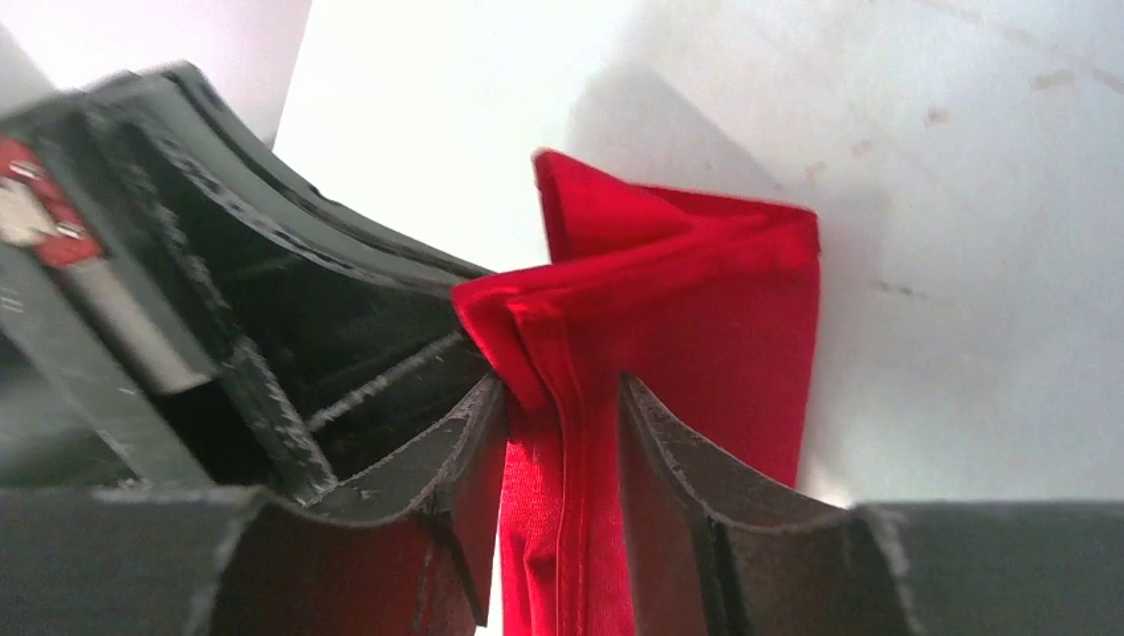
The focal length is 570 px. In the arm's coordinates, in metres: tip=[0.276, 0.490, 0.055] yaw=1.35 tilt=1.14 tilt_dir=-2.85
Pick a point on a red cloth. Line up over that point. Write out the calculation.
Red cloth: at (672, 298)
Going straight down, the gripper lands at: (560, 383)
Offset right in the picture ≈ 0.023 m
Offset up in the picture ≈ 0.022 m
Picture right, in the arm's axes = (cos(yaw), sin(yaw)) = (cos(1.35), sin(1.35)) = (0.219, 0.976)
Picture up, in the arm's axes = (-sin(yaw), cos(yaw)) = (-0.976, 0.219)
Move = offset right * picture right + offset up * picture up = 0.023 * (0.219, 0.976) + 0.022 * (-0.976, 0.219) = (-0.016, 0.027) m
New position = tip + move = (0.276, 0.490) + (-0.016, 0.027) = (0.260, 0.517) m
Distance to move = sqrt((-0.016)^2 + 0.027^2) = 0.031 m
Lined up to begin with (within 0.02 m)? 0.031 >= 0.02, so no
